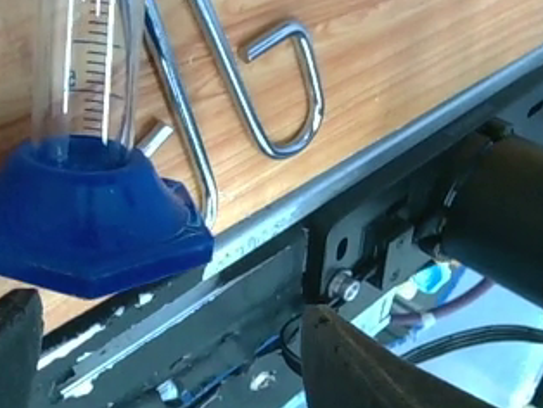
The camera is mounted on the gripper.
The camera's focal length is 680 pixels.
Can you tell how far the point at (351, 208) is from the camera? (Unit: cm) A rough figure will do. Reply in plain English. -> The point at (351, 208) lies at roughly 27 cm from the camera.
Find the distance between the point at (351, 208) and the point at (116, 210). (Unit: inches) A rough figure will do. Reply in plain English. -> A straight line from the point at (351, 208) to the point at (116, 210) would be 6 in long.
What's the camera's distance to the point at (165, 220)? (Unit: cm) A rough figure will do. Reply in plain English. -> Looking through the camera, the point at (165, 220) is about 13 cm away.
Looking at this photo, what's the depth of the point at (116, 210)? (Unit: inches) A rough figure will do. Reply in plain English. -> The point at (116, 210) sits 5 in from the camera.
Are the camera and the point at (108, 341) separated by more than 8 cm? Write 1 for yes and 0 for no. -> 1
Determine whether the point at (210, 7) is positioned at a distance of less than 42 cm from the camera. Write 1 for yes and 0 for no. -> 1
